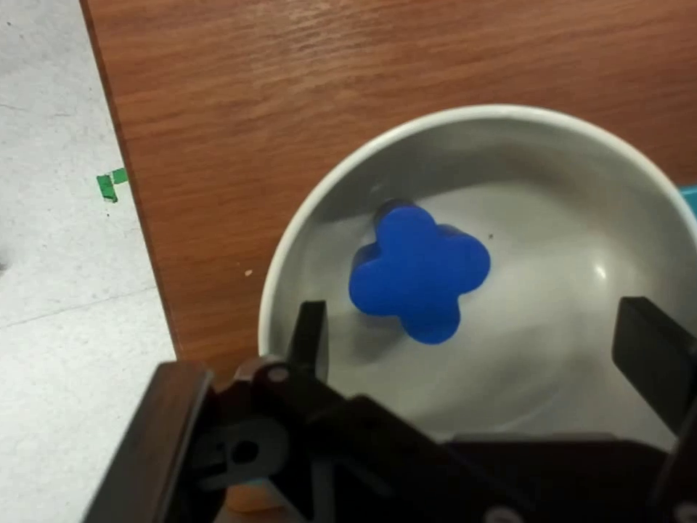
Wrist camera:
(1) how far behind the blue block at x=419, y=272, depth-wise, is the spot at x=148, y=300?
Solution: 82.8cm, approximately.
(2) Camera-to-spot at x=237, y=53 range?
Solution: The camera is 20.0cm from the spot at x=237, y=53.
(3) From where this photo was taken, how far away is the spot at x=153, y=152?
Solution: 20.7cm from the camera.
